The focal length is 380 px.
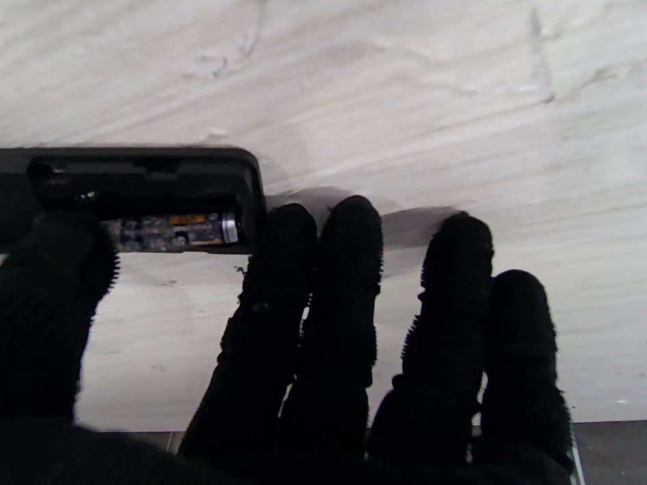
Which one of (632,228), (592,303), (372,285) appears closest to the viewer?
(372,285)

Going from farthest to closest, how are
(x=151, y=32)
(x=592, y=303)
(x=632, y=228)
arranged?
(x=592, y=303), (x=632, y=228), (x=151, y=32)

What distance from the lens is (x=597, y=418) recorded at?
11.80 inches

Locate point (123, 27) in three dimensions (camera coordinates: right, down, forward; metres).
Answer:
(-0.039, -0.042, 0.070)

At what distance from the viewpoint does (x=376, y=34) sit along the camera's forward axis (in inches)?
2.87

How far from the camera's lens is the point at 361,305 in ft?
0.292

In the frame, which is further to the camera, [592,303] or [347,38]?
[592,303]

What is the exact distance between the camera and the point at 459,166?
99 millimetres

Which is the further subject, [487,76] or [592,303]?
[592,303]

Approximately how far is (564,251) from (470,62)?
0.262 ft

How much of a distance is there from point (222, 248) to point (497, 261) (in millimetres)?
92

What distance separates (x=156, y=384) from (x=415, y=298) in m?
0.212

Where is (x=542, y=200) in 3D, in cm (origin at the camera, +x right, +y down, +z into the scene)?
(6.0, -1.2, 10.9)

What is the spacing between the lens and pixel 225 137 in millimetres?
91

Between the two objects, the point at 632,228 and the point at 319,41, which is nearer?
the point at 319,41

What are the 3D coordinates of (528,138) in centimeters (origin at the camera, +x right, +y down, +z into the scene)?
(4.8, -2.4, 9.2)

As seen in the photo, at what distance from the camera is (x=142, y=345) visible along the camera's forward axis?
20.5cm

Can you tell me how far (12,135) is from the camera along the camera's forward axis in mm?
89

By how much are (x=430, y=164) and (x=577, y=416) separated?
0.984 feet

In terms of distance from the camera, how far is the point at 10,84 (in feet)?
0.258

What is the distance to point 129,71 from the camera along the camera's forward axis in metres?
0.077

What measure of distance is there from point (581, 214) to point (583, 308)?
6.4 cm
